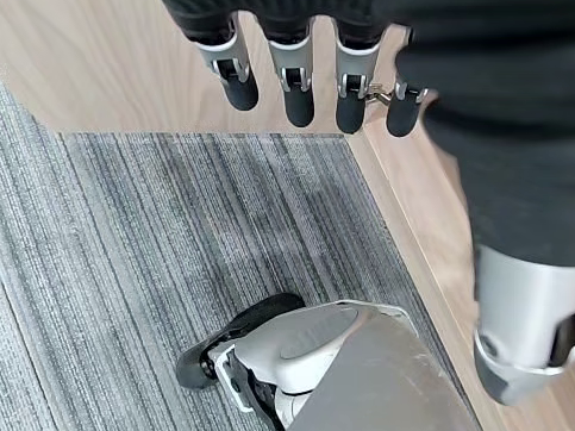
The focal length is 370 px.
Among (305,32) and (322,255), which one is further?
(322,255)

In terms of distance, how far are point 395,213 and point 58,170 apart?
477mm

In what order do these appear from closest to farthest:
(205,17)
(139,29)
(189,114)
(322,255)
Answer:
1. (205,17)
2. (139,29)
3. (189,114)
4. (322,255)

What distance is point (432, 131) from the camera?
0.061m

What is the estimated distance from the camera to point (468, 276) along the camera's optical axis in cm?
54.9

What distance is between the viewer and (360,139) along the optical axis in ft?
1.946

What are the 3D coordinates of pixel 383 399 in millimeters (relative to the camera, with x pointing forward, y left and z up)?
(135, -35, -67)

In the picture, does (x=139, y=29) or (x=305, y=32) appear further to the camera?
(x=139, y=29)

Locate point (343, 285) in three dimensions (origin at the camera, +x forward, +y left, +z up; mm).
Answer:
(568, -86, -106)

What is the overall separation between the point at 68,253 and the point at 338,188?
38.5cm

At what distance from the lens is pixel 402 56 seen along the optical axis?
5.8cm

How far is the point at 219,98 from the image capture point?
18.13 inches

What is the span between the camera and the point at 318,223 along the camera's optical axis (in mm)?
584

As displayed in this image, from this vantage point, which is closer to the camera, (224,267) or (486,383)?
(486,383)

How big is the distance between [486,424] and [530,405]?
70 millimetres

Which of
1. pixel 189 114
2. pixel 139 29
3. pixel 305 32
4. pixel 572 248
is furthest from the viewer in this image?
pixel 189 114

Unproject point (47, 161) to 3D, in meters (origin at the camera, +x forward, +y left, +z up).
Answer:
(0.534, 0.317, 0.072)

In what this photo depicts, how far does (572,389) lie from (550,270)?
25.36 inches

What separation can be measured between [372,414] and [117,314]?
455mm

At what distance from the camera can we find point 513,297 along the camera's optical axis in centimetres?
6.6

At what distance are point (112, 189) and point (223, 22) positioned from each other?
1.627 ft

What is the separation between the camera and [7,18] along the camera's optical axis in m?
0.308

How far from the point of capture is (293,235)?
22.52 inches
